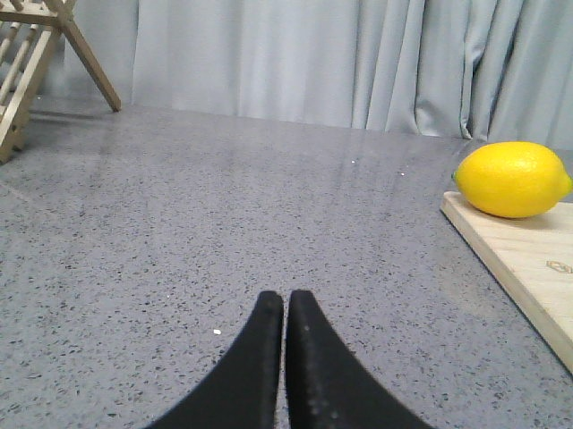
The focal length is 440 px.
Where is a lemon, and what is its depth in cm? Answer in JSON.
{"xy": [510, 179], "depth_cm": 36.3}
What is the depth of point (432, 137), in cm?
74.5
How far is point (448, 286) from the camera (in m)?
0.313
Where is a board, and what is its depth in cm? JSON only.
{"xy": [525, 252], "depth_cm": 33.4}
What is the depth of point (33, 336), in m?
0.230
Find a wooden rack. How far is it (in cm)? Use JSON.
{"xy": [48, 18], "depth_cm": 50.0}
